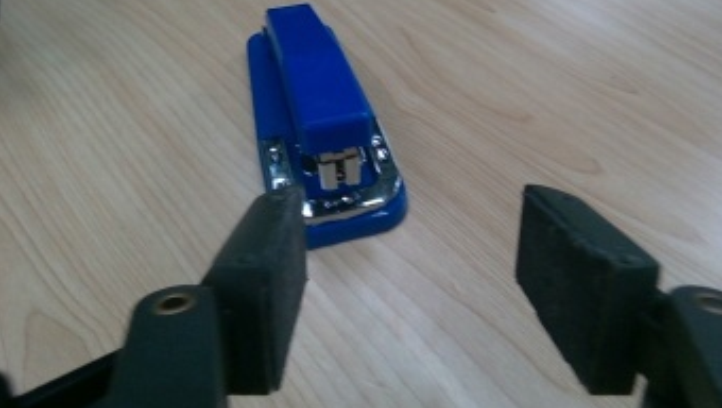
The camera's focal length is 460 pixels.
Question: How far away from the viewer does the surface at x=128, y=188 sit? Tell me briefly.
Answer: Approximately 208 millimetres.

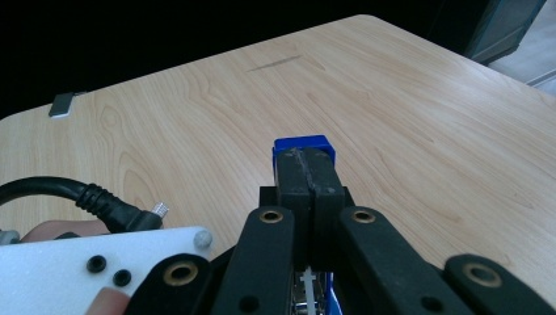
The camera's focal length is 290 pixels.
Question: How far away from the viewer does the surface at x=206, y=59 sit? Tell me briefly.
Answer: Approximately 429 millimetres.

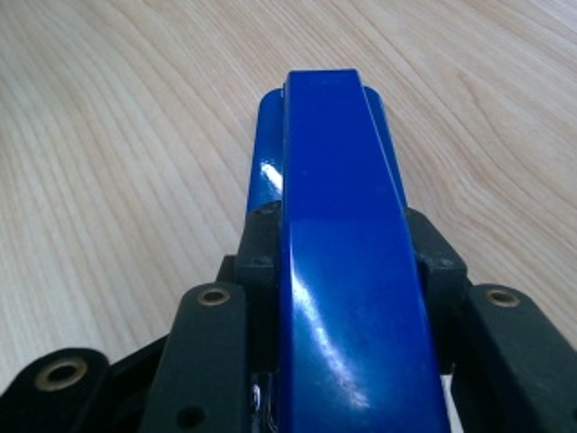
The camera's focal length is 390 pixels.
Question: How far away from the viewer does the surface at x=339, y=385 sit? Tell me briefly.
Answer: Approximately 60 millimetres.

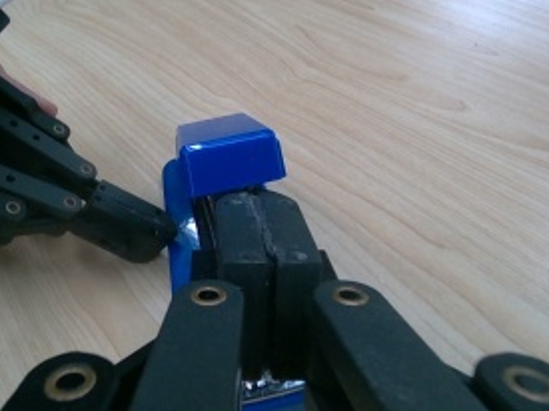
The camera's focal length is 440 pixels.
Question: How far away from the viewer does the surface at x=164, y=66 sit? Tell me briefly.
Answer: Approximately 304 millimetres.

